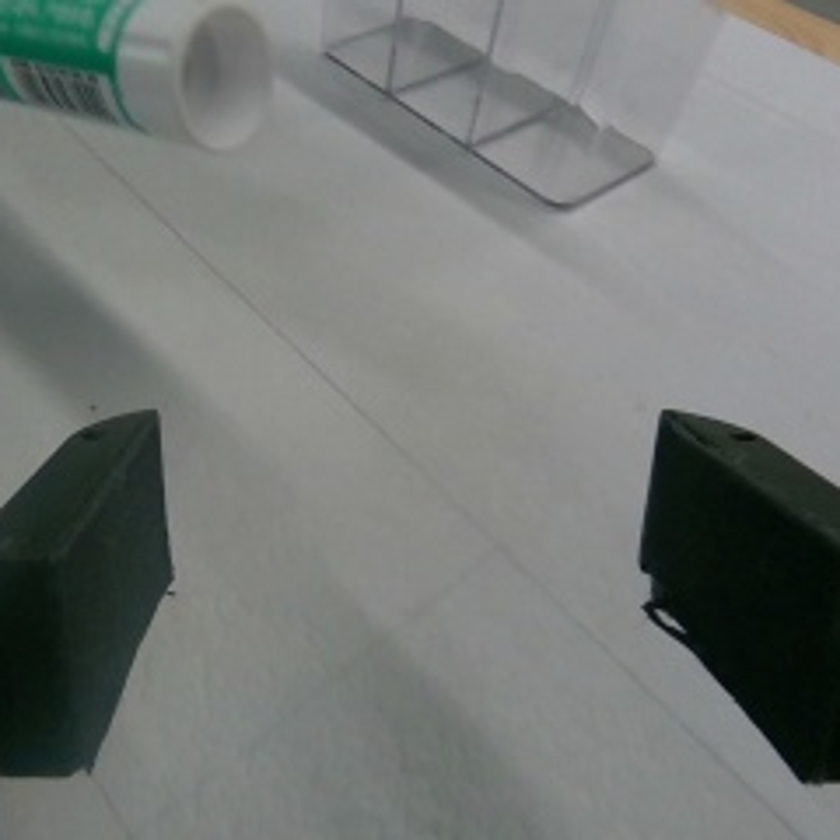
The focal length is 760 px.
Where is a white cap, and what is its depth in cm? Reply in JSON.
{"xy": [194, 50], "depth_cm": 13.1}
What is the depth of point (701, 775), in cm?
14.4
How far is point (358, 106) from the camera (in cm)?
28.0
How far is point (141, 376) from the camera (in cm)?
19.1
